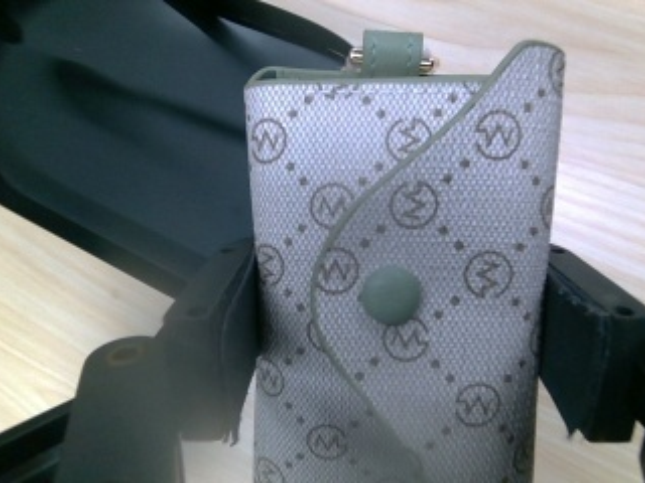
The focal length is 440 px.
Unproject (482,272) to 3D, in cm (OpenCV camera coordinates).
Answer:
(2.8, 0.5, 7.4)

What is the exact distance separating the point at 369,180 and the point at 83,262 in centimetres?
25.4

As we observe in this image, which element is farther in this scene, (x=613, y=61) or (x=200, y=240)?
(x=200, y=240)

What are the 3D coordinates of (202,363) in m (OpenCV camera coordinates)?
(-0.018, 0.019, 0.069)

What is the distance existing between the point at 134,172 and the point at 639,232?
0.887 feet

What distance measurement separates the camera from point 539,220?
0.073m

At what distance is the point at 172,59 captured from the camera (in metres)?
0.258

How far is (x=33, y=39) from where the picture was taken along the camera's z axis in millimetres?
287

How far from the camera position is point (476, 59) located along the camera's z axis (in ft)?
0.700

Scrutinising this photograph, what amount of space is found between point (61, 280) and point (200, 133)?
0.129 m

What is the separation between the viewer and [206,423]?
0.236 feet

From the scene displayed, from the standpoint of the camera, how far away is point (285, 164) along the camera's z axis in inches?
3.04

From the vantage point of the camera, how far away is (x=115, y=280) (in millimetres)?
269

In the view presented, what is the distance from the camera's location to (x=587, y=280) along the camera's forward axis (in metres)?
0.076

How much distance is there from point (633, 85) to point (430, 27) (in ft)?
0.329

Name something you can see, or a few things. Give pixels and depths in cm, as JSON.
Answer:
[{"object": "snap button", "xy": [406, 292], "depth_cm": 7.6}]

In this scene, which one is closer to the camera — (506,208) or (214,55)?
(506,208)

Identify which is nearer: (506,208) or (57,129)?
(506,208)
